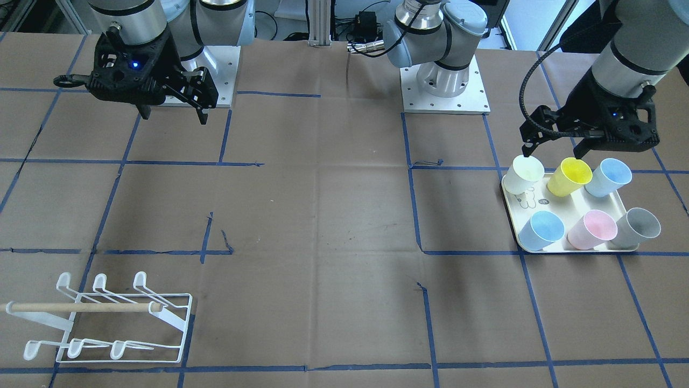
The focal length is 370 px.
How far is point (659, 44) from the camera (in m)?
0.429
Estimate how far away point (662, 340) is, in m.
0.797
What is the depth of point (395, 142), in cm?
102.5
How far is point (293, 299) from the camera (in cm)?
79.9
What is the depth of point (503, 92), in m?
1.142
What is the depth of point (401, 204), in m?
0.929
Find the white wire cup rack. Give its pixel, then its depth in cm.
(134, 337), 74.5 cm
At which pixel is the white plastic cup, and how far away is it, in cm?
(524, 171), 94.3 cm
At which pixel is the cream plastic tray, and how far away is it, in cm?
(569, 207), 94.3 cm
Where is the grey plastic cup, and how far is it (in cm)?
(639, 224), 87.9 cm
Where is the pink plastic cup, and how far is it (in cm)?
(596, 227), 87.4 cm
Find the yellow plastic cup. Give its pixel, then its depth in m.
(570, 175), 0.931 m
